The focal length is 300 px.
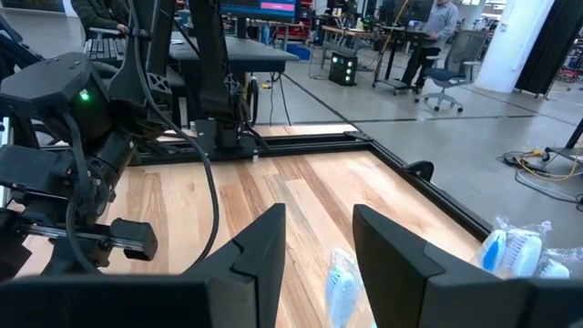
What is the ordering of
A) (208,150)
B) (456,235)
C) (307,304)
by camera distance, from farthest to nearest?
1. (208,150)
2. (456,235)
3. (307,304)

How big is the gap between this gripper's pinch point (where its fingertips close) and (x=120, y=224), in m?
0.25

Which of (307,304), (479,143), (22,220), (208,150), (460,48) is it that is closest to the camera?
(22,220)

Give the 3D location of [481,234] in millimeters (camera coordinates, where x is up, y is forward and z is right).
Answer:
(-121, 509, 330)

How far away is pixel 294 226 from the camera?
1.623 ft

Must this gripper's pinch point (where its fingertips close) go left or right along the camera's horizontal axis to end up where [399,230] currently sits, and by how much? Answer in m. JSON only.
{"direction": "right", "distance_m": 0.019}

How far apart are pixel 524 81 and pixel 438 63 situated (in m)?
2.06

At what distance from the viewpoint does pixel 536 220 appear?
2170mm

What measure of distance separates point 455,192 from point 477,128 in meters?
1.94

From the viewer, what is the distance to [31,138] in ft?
1.72

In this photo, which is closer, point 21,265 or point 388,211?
point 21,265

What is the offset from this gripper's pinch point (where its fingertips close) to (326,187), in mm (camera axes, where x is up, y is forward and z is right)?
(-27, 506, 62)

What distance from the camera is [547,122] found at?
4428 mm

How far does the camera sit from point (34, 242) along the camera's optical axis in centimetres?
40.5

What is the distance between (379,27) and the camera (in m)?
4.71

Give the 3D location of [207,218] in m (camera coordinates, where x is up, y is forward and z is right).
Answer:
(-0.088, 0.491, -0.141)

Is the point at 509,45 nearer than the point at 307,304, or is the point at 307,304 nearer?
the point at 307,304

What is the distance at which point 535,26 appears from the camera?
4.83 m

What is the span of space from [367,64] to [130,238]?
19.401ft

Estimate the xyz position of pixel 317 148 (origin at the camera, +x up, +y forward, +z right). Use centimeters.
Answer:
(4.3, 74.8, 6.5)

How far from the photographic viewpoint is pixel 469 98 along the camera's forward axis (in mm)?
5046

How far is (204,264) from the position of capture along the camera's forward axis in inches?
2.50

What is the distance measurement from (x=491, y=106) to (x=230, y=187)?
5.53 m

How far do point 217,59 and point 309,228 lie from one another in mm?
335

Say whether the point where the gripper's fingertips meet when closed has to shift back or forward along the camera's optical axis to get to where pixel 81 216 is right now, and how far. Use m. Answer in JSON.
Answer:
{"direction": "forward", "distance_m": 0.161}

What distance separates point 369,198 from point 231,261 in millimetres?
557

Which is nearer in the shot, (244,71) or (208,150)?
(208,150)
